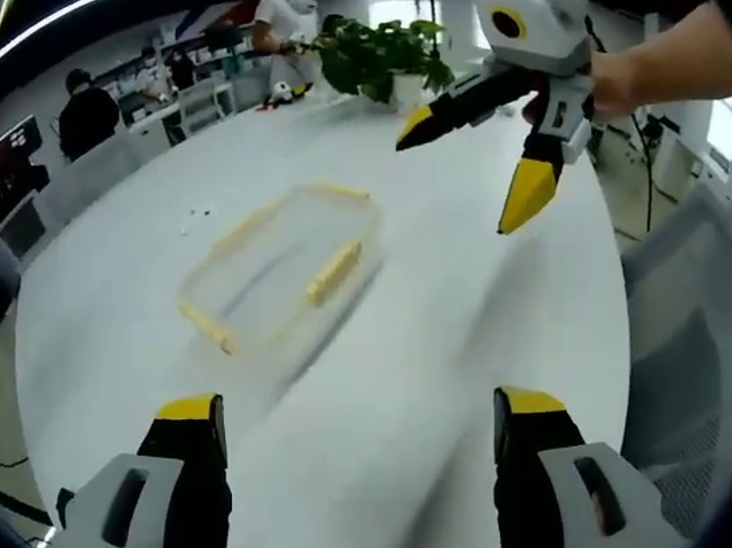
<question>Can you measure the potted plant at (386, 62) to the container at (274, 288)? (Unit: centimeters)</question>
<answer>61.6 centimeters</answer>
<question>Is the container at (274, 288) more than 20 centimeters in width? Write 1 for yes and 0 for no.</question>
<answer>0</answer>
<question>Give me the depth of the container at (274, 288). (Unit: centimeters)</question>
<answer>Depth: 28.1 centimeters.</answer>
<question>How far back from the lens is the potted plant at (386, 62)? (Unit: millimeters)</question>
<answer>573 millimeters from the camera.</answer>
